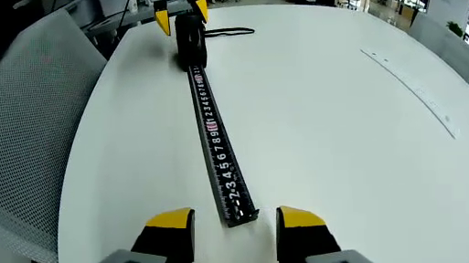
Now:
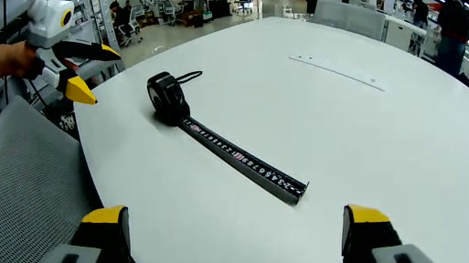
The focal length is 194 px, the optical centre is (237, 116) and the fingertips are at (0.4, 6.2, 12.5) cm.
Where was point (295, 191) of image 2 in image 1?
[238, 209]
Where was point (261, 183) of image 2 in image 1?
[210, 171]
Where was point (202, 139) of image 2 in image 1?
[195, 92]
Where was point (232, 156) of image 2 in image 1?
[205, 123]
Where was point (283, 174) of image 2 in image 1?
[241, 178]
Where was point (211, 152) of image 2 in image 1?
[193, 110]
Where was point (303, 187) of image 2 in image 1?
[251, 211]
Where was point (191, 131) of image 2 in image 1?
[192, 80]
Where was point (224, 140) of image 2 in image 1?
[213, 101]
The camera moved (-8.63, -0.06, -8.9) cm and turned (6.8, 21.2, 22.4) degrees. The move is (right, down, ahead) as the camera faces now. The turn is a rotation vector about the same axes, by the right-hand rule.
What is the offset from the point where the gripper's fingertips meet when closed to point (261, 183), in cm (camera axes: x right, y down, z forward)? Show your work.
In image 1: (210, 171)
Lens distortion: small
With the camera's turn undone = (210, 171) rotated by (-6.8, -21.2, -22.4) degrees = (161, 227)
Shift in x = 161 − 261 = -100 px
Pixels from centre = 161 − 237 = -76 px
Depth = (focal length × move right − pixels from centre × move ahead) / shift = (194 × (-8.63) − (-76) × (-8.9)) / (-100) = (-1674.22 − 676.4) / (-100) = -2350.62 / (-100) = 23.5 cm
Right of the camera ≈ 3.2 cm
Down from the camera ≈ 8.4 cm
Offset = (right, down, depth) − fingertips = (3.2, 8.4, 23.5) − (0.4, 6.2, 12.5) = (2.8, 2.2, 11.0) cm
Between the fingers? no
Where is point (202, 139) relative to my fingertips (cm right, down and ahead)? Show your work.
In image 1: (195, 92)
Lens distortion: small
With the camera's turn undone = (195, 92) rotated by (-6.8, -21.2, -22.4) degrees = (108, 149)
Shift in x = 108 − 202 = -94 px
Pixels from centre = 108 − 237 = -129 px
Depth = (focal length × move right − pixels from centre × move ahead) / shift = (194 × (-8.63) − (-129) × (-8.9)) / (-94) = (-1674.22 − 1148.1) / (-94) = -2822.32 / (-94) = 30.0 cm
Right of the camera = (x − centre x) × depth / focal length = (202 − 237) × 30.0 / 194 = -5.4 cm
Down from the camera = (y − centre y) × depth / focal length = (139 − 116) × 30.0 / 194 = 3.6 cm
Offset = (right, down, depth) − fingertips = (-5.4, 3.6, 30.0) − (0.4, 6.2, 12.5) = (-5.8, -2.6, 17.5) cm
Between the fingers? no
